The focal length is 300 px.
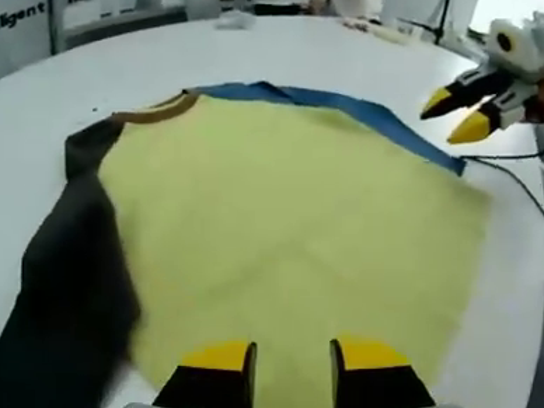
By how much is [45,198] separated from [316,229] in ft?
0.85

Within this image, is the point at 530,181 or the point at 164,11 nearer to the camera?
the point at 530,181

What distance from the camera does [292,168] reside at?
29.3 centimetres

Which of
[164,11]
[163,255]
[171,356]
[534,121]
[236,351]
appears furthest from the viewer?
[164,11]

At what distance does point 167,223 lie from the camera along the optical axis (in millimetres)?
224

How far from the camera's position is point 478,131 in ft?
0.79

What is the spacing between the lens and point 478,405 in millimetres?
128

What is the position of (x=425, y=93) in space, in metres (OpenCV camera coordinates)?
(0.340, -0.252, 0.573)

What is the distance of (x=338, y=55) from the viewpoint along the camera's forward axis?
2.307 feet

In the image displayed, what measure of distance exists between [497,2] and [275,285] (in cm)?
597.6

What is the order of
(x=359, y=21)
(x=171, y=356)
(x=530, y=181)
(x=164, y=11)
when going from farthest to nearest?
(x=164, y=11) → (x=359, y=21) → (x=530, y=181) → (x=171, y=356)

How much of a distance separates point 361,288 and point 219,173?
163 millimetres

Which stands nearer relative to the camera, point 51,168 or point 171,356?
point 171,356

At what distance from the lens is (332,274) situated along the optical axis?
8.11 inches

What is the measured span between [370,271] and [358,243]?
0.03m

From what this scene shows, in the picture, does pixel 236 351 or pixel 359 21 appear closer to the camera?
pixel 236 351

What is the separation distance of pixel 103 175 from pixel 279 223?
17.7 centimetres

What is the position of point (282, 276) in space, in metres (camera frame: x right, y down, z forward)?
(0.007, 0.050, 0.200)

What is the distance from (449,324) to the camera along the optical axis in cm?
17.6

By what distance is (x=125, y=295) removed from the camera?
16.8cm

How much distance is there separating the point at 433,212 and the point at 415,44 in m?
1.41

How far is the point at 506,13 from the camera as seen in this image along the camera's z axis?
3.08 meters

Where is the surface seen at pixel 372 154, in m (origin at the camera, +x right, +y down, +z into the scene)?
(0.116, -0.058, 0.331)
